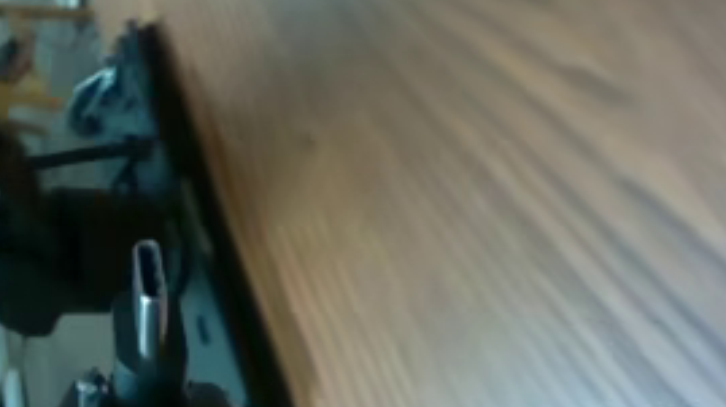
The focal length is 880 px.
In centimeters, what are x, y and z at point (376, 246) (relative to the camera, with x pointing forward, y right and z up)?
(38.7, 0.4, -1.8)

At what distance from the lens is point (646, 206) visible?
0.301 m

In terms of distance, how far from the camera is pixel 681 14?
0.293 m

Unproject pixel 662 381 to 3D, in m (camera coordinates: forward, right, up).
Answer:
(0.296, 0.087, -0.052)

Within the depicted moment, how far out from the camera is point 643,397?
0.300 metres

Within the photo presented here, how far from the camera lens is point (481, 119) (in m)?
0.348

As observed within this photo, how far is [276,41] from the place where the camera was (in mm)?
446

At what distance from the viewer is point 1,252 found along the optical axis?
14.48 inches

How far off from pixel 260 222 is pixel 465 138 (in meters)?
0.136

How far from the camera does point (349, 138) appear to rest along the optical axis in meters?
0.401

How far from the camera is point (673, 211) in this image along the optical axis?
294mm

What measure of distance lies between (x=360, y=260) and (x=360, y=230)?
0.013 meters

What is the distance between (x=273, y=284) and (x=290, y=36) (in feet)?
0.404

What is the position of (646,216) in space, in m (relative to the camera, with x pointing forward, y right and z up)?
(0.301, 0.086, -0.003)

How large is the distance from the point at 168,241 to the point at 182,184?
0.034 metres

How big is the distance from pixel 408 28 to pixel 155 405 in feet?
1.013

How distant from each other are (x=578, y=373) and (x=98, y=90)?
0.341 m

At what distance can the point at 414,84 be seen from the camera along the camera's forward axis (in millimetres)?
375
